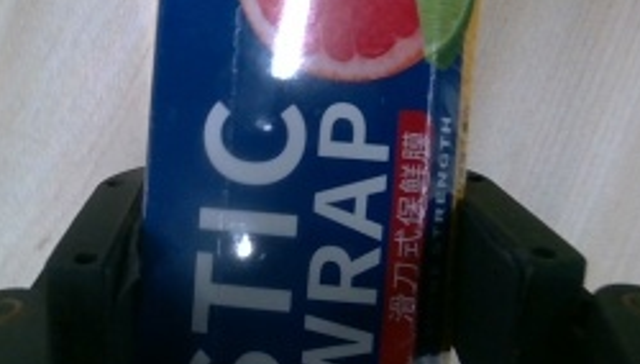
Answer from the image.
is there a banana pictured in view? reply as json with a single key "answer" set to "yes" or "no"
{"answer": "no"}
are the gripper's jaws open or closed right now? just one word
open
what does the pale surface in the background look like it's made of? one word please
wood
How far does the camera sit from the box located at (308,201)? Reply in plain English.
Approximately 0.080m.
Which object has the greater depth, pixel (382,334) or pixel (526,75)? Reply in plain English.
pixel (526,75)
